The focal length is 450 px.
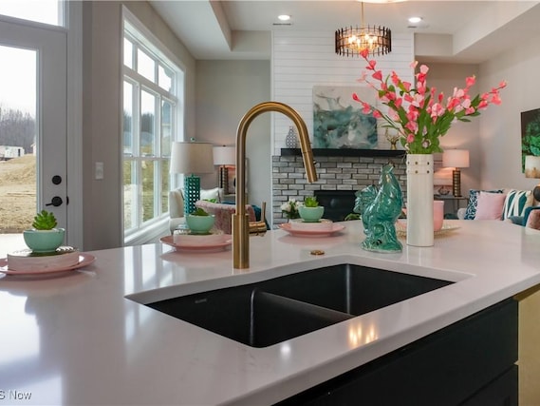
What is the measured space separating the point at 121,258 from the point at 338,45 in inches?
158

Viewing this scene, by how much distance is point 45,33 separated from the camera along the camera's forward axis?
9.55 ft

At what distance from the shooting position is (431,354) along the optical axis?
32.5 inches

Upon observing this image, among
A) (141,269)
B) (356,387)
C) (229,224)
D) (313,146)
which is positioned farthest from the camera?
(313,146)

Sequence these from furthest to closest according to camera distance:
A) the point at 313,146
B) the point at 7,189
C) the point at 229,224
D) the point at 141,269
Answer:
the point at 313,146
the point at 229,224
the point at 7,189
the point at 141,269

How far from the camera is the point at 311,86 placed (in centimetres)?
633

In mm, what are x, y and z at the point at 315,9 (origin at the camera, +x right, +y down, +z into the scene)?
(554, -2338, 5452)

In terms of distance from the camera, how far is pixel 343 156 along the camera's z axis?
20.6 ft

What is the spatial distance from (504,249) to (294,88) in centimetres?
520

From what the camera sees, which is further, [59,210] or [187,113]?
[187,113]

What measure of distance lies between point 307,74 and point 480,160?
309 centimetres

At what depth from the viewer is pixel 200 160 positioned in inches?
176

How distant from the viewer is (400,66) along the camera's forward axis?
6.32 metres

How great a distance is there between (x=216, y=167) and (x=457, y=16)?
12.8ft

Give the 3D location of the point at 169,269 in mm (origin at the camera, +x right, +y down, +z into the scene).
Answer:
(-259, 171, 1169)

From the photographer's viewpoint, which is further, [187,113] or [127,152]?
[187,113]

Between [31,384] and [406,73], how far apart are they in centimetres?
653

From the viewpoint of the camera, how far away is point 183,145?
4.45 m

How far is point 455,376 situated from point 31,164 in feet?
9.21

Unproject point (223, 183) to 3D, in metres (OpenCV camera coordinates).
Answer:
(-0.71, -0.31, 6.92)

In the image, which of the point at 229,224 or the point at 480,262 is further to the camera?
the point at 229,224

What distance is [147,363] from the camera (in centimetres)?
59

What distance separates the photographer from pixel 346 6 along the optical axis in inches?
208
